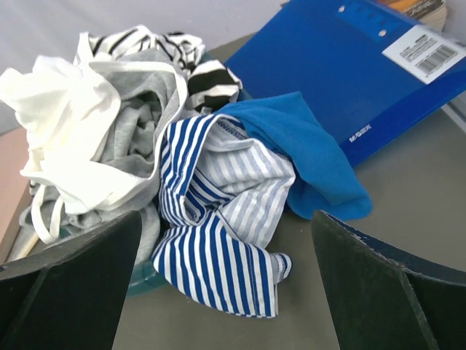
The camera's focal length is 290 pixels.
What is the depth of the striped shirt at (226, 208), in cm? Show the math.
Physical span ≈ 16.3 cm
Edge pixels: (218, 308), (234, 118)
Span in the image = sqrt((234 - 218)^2 + (308 - 118)^2) = 191 px
Distance from the camera = focal length * physical span / span in the image = 290 * 16.3 / 191 = 24.7 cm
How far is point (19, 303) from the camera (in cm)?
6.3
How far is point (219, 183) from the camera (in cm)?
23.7
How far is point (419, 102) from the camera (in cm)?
27.8
